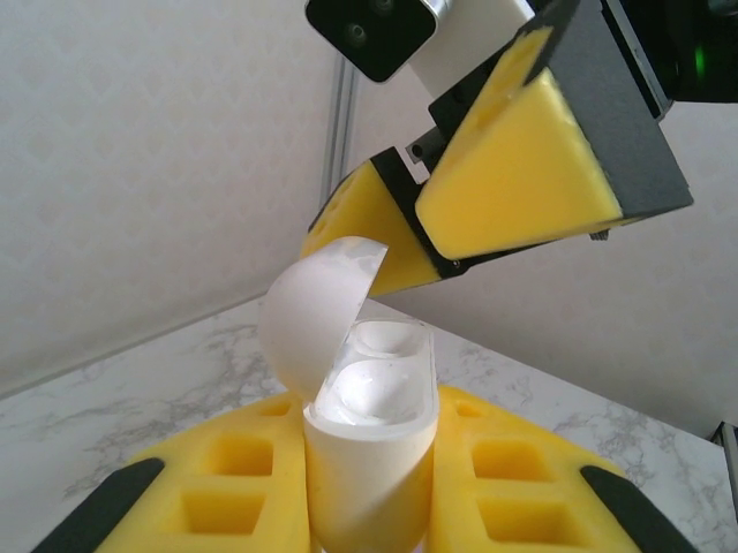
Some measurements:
Q: How far does point (625,407) lie from the point of view of this shot, in inches?
A: 25.5
Q: From this vantage point, how far off is the white charging case at pixel (373,455), in inches?
A: 2.4
Q: Not the pixel distance, the real one: how far is point (625,407) from point (389,376), in inches?
A: 27.6
Q: Depth to point (389,376), please. Measure in inches.
A: 3.1
